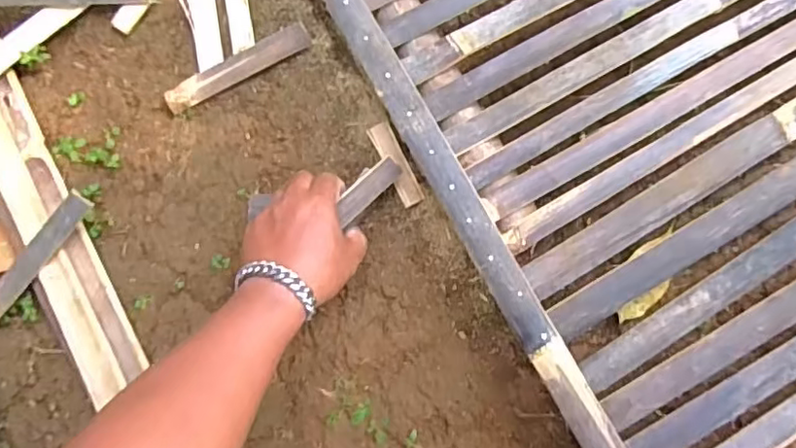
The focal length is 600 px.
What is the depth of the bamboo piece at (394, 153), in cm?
59.1
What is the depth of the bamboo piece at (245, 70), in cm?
59.9
